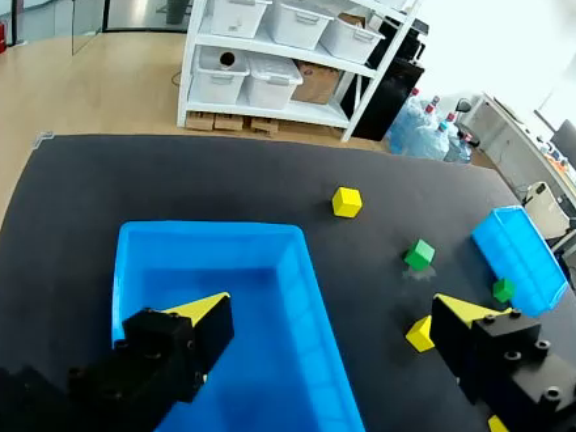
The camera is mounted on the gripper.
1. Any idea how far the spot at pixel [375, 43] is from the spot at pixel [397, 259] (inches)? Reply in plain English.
The spot at pixel [375, 43] and the spot at pixel [397, 259] are 55.7in apart.
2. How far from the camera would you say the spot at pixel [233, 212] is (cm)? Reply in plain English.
Relative to the camera, the spot at pixel [233, 212] sits at a depth of 34.0cm.
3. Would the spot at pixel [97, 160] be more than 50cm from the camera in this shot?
nope
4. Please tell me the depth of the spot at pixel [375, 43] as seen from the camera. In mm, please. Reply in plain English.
The spot at pixel [375, 43] sits 1278mm from the camera.
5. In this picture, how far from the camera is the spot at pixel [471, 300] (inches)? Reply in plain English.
In camera coordinates, the spot at pixel [471, 300] has a depth of 14.0in.
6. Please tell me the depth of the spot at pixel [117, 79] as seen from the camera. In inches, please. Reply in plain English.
From where the picture was taken, the spot at pixel [117, 79] is about 61.8in away.
